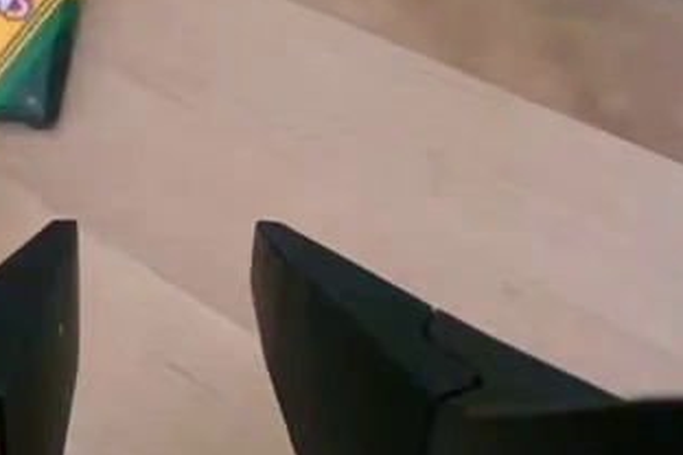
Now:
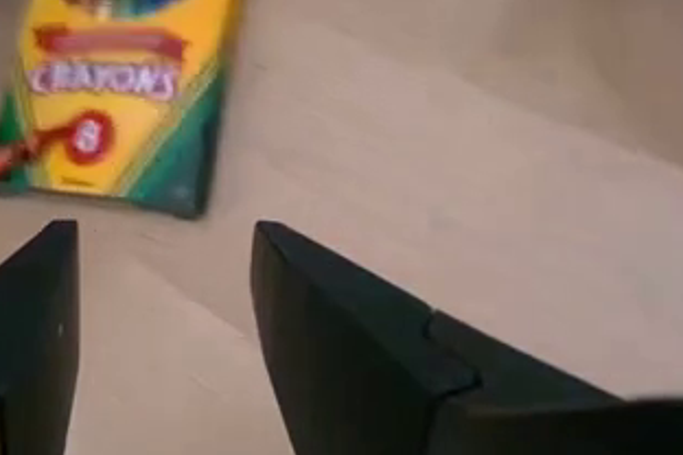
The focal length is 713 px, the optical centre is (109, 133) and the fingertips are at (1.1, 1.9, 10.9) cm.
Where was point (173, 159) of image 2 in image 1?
[26, 71]
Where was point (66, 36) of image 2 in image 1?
out of view
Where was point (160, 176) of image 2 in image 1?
[13, 86]
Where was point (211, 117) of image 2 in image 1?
[62, 32]
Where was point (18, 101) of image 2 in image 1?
out of view
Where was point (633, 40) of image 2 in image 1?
out of view
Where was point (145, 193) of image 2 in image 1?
out of view
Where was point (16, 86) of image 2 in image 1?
out of view
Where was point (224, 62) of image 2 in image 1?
out of view
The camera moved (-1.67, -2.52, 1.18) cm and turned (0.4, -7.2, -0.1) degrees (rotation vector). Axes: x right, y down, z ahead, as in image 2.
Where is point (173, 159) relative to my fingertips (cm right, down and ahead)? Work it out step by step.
In image 1: (26, 71)
Lens distortion: small
Without the rotation = (26, 71) rotated by (-0.4, 7.2, 0.1) degrees = (116, 76)
Disparity in y = 76 - 159 = -83 px
Pixels from centre = 76 - 133 = -57 px
Depth = (focal length × move down - pixels from centre × move ahead) / disparity = (713 × (-2.52) - (-57) × 1.18) / (-83) = (-1796.76 - (-67.26)) / (-83) = -1729.5 / (-83) = 20.8 cm
Right of the camera = (x - centre x) × depth / focal length = (173 - 109) × 20.8 / 713 = 1.9 cm
Down from the camera = (y - centre y) × depth / focal length = (159 - 133) × 20.8 / 713 = 0.8 cm
Offset = (right, down, depth) - fingertips = (1.9, 0.8, 20.8) - (1.1, 1.9, 10.9) = (0.8, -1.1, 9.9) cm
Is that point where the fingertips would close? no
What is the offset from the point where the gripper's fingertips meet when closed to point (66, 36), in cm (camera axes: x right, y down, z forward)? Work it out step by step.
In image 1: out of view, so can't triangulate
Depth ≈ 23.8 cm
Right of the camera = (x - centre x) × depth / focal length = (66 - 109) × 23.8 / 713 = -1.4 cm
Down from the camera = (y - centre y) × depth / focal length = (36 - 133) × 23.8 / 713 = -3.2 cm
Offset = (right, down, depth) - fingertips = (-1.4, -3.2, 23.8) - (1.1, 1.9, 10.9) = (-2.5, -5.1, 12.9) cm
Is that point where the fingertips would close? no
